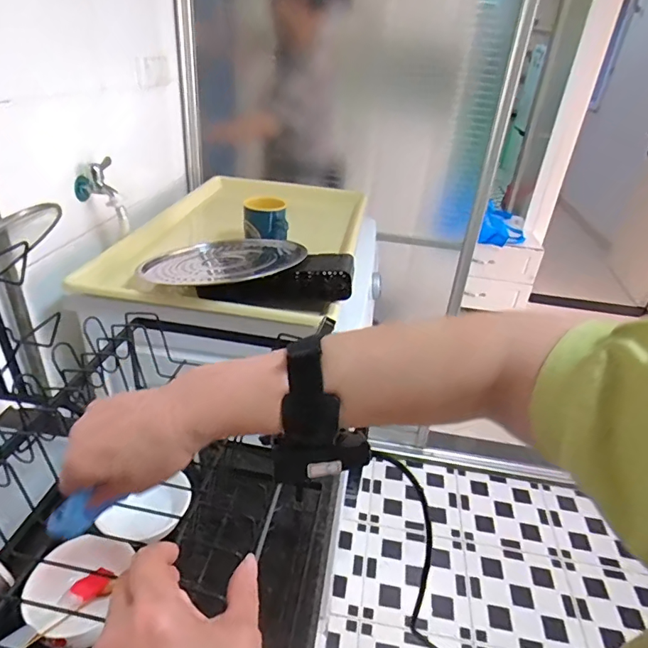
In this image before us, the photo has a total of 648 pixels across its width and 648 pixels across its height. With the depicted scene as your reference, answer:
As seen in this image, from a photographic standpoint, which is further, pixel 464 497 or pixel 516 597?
pixel 464 497

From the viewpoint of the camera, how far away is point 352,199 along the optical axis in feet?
4.13

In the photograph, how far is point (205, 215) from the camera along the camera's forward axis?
4.571ft

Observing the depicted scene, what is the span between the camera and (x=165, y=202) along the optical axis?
1319mm

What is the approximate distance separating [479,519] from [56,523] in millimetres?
1592

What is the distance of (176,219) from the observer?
4.003 ft

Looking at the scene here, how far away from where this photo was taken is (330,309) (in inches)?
30.39

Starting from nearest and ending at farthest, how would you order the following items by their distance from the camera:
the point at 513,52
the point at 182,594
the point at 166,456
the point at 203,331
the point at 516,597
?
the point at 182,594 → the point at 166,456 → the point at 203,331 → the point at 513,52 → the point at 516,597

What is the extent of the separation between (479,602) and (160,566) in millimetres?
1441

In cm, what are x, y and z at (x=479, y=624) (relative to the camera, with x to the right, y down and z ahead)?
(43.8, 84.9, 133.5)

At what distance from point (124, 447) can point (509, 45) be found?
1.44m

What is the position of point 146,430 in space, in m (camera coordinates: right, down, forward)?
(-0.114, 0.069, 0.304)

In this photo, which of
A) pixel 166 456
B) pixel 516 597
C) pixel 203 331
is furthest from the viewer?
pixel 516 597

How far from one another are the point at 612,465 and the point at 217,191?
1.40 m

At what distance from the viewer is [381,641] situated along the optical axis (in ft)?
4.14

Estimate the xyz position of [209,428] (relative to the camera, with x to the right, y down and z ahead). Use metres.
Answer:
(-0.073, 0.066, 0.301)

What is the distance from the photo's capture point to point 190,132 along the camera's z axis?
1.39m

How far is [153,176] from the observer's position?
4.089ft

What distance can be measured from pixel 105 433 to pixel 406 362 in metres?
0.20

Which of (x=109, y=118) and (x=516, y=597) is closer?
(x=109, y=118)

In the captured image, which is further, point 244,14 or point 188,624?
point 244,14

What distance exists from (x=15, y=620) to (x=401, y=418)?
0.44 meters

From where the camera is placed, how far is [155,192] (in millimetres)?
1276
